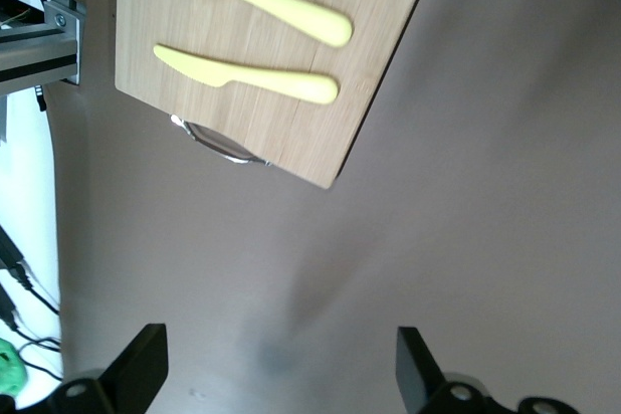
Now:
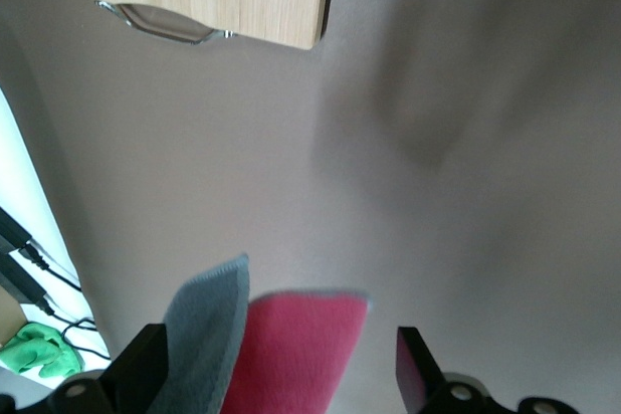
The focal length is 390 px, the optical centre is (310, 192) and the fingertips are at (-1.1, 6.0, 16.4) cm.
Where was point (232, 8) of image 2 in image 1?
[276, 150]
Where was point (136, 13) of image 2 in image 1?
[198, 129]
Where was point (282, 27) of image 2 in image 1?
[310, 171]
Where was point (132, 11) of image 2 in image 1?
[196, 127]
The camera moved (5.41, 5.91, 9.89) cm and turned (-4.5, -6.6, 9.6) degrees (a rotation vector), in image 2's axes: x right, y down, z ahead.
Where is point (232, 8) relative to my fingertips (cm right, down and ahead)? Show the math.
Same point in image 1: (276, 150)
Lens distortion: small
With the camera's turn undone = (276, 150) rotated by (4.5, 6.6, -9.6) degrees = (312, 122)
Parallax in y = 122 - 8 = 114 px
Pixels from centre = 122 - 192 = -70 px
Depth = (focal length · move down - pixels from centre · move ahead) / parallax = (390 · 5.91 - (-70) · 9.89) / 114 = (2304.9 - (-692.3)) / 114 = 2997.2 / 114 = 26.3 cm
Right of the camera ≈ -5.3 cm
Down from the camera ≈ -12.5 cm
Offset = (right, down, depth) - fingertips = (-5.3, -12.5, 26.3) - (-1.1, 6.0, 16.4) = (-4.2, -18.5, 9.9) cm
Would closing now pinch that exact spot? no
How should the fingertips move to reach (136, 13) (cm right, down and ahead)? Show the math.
Same point in image 1: (198, 129)
Lens distortion: small
With the camera's turn undone = (198, 129) rotated by (4.5, 6.6, -9.6) degrees = (233, 115)
Parallax in y = 115 - 13 = 102 px
Pixels from centre = 115 - 192 = -77 px
Depth = (focal length · move down - pixels from centre · move ahead) / parallax = (390 · 5.91 - (-77) · 9.89) / 102 = (2304.9 - (-761.53)) / 102 = 3066.43 / 102 = 30.1 cm
Right of the camera ≈ -13.6 cm
Down from the camera ≈ -13.9 cm
Offset = (right, down, depth) - fingertips = (-13.6, -13.9, 30.1) - (-1.1, 6.0, 16.4) = (-12.5, -19.9, 13.7) cm
Would closing now pinch that exact spot? no
